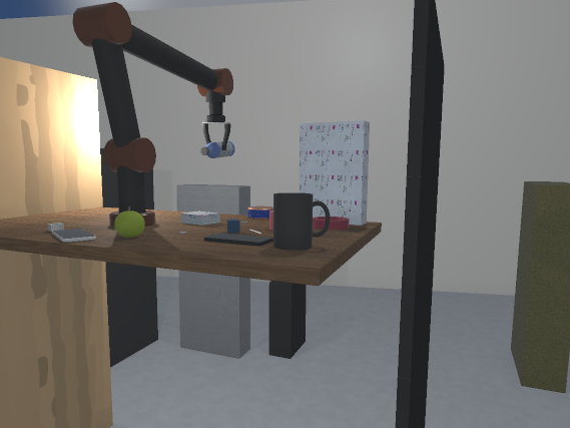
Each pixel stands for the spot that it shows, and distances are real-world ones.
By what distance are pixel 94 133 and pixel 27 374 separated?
0.89m

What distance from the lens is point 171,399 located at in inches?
81.02

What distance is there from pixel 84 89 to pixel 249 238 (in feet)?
3.48

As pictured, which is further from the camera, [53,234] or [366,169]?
[366,169]

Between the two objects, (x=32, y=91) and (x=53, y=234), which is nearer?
(x=53, y=234)

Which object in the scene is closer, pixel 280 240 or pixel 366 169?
pixel 280 240

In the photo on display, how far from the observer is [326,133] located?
1290 millimetres

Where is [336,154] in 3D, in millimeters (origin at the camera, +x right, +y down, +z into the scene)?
(148, -171, 1282)

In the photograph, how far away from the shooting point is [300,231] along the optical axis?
2.926ft

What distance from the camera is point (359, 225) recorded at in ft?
4.16

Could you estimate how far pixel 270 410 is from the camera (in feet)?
6.50

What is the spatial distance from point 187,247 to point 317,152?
0.55 meters

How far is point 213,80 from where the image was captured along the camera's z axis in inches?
61.43

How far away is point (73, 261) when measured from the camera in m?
1.61

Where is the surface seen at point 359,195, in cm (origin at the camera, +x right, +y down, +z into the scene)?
(21.2, -5.1, 126.1)

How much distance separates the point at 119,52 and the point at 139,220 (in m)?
0.45

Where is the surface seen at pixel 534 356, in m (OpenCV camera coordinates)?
(1.243, 0.709, 2.206)

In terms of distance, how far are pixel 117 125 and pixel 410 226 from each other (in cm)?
84.1

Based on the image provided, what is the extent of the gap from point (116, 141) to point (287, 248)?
0.60 metres

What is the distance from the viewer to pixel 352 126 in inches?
49.26

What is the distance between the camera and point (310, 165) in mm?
1324

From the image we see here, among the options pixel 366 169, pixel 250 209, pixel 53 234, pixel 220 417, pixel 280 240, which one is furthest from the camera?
pixel 220 417

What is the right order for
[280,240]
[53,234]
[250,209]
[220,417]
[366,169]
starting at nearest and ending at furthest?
[280,240]
[53,234]
[366,169]
[250,209]
[220,417]
